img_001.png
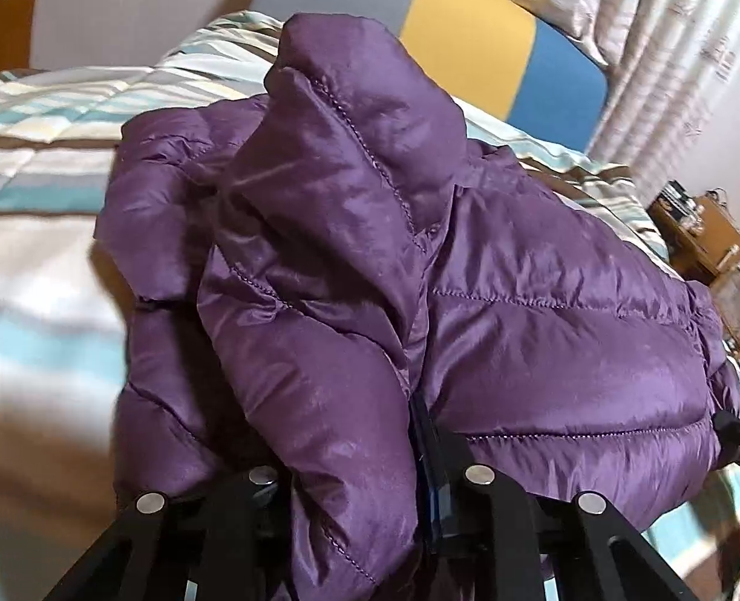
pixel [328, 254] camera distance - 95 mm.
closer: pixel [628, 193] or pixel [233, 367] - Pixel [233, 367].
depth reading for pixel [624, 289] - 186 mm.
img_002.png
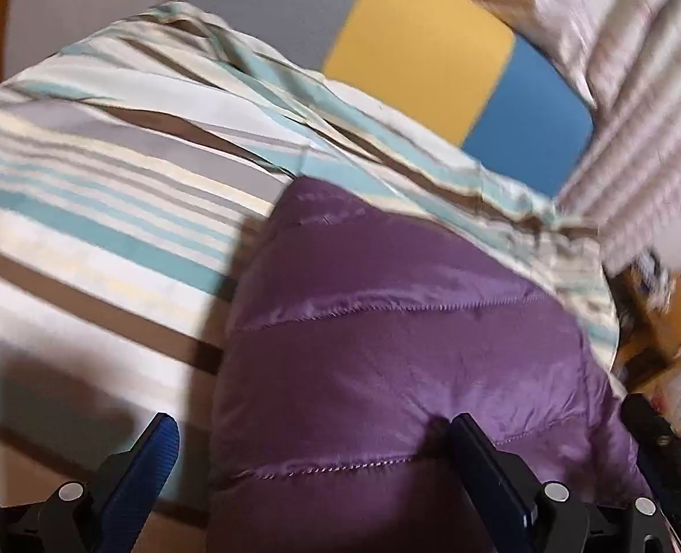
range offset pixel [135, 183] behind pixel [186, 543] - 119 mm.
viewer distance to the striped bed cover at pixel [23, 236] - 158 mm.
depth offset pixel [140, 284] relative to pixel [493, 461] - 98 mm.
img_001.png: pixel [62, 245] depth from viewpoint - 149 mm.
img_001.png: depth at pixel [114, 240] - 138 mm.
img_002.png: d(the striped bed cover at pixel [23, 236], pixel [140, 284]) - 92 mm.
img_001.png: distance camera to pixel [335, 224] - 92 mm.
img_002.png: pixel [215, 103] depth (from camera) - 392 mm.
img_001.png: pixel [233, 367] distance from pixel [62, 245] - 148 mm.
